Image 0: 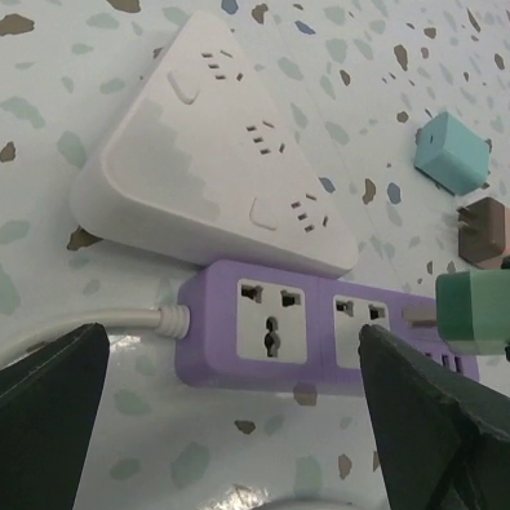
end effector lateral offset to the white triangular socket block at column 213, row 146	left 1.1 centimeters
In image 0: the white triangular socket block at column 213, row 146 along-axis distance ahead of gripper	9.6 centimeters
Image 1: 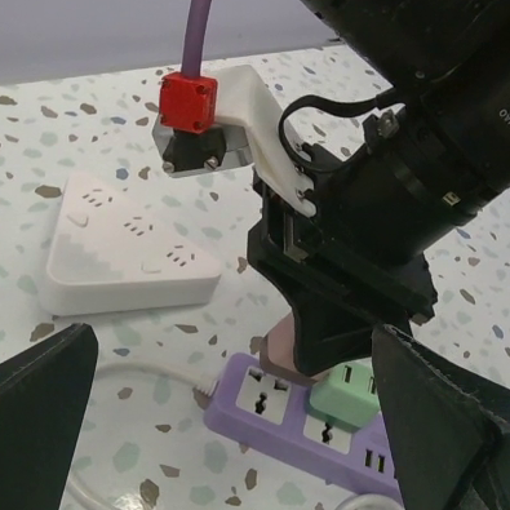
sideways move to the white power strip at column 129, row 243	left 8.8 centimeters
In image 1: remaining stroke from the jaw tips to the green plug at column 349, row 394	6.2 centimeters
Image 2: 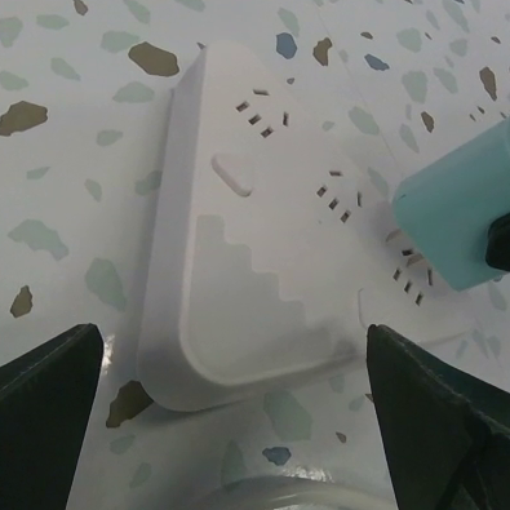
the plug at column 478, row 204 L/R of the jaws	right
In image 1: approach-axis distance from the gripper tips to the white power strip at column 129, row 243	17.7 centimeters
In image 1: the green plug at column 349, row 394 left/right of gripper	right
